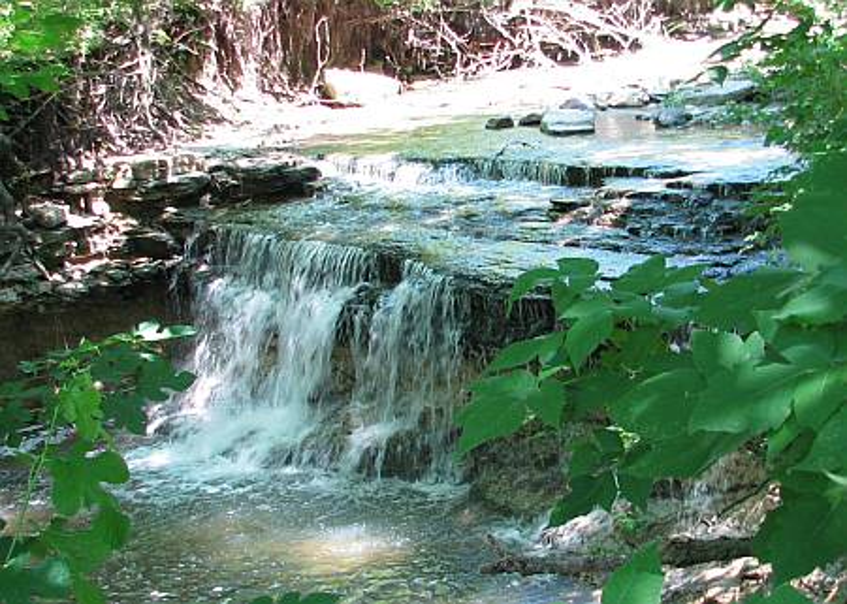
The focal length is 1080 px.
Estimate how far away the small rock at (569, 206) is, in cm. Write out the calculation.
Endpoints: (550, 203), (589, 203)
Physical size ~ 28.1 cm
Size in pixels = 589 - 550 = 39 px
Distance = focal length * physical size / size in pixels = 1080 * 28.1 / 39 = 778.2 cm
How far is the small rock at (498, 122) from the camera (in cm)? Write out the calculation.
Endpoints: (485, 125), (514, 121)
Physical size ~ 30.9 cm
Size in pixels = sqrt((514 - 485)**2 + (125 - 121)**2) = 29 px
Distance = focal length * physical size / size in pixels = 1080 * 30.9 / 29 = 1150.8 cm
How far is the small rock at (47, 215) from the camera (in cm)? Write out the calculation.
Endpoints: (25, 213), (69, 213)
Physical size ~ 33.1 cm
Size in pixels = 69 - 25 = 44 px
Distance = focal length * physical size / size in pixels = 1080 * 33.1 / 44 = 812.5 cm
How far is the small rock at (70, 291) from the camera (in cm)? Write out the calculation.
Endpoints: (56, 291), (89, 287)
Physical size ~ 24.2 cm
Size in pixels = sqrt((89 - 56)**2 + (291 - 287)**2) = 33 px
Distance = focal length * physical size / size in pixels = 1080 * 24.2 / 33 = 792.0 cm
